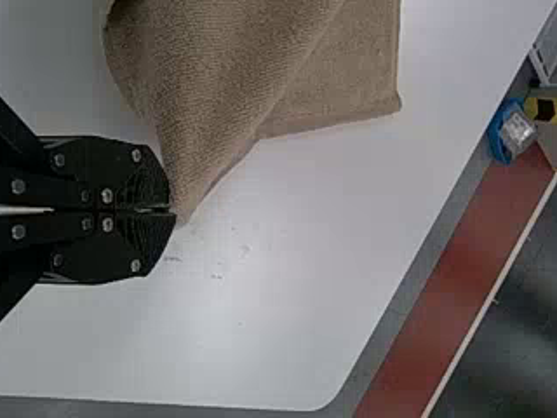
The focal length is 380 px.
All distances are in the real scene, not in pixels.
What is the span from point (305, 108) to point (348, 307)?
0.824ft

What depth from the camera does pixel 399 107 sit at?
15.58 inches

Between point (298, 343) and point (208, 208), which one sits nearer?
point (208, 208)

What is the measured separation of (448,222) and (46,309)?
6.622ft

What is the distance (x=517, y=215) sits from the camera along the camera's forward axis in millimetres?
2419

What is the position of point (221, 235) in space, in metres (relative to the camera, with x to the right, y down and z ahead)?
(-0.050, 0.024, 0.344)

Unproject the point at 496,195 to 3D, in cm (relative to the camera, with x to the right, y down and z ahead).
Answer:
(131.3, -7.8, 218.9)

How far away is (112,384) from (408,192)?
1.201ft

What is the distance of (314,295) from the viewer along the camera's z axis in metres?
0.423

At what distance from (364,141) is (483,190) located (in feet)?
6.554

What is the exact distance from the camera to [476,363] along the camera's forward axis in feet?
9.239

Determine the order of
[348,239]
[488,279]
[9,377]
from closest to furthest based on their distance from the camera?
1. [9,377]
2. [348,239]
3. [488,279]

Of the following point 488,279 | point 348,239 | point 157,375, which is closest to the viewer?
point 157,375

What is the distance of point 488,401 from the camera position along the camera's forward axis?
3222mm

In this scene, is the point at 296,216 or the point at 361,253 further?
the point at 361,253

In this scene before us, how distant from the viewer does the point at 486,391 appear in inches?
122.98

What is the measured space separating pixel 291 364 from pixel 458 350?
2599 mm

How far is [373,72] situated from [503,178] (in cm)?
220.1

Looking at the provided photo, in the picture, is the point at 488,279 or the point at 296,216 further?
the point at 488,279

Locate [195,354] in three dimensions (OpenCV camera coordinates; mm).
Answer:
(-78, 139, 366)

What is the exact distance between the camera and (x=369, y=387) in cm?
208.7

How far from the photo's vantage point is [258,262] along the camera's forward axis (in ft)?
1.220

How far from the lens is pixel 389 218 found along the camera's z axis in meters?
0.450
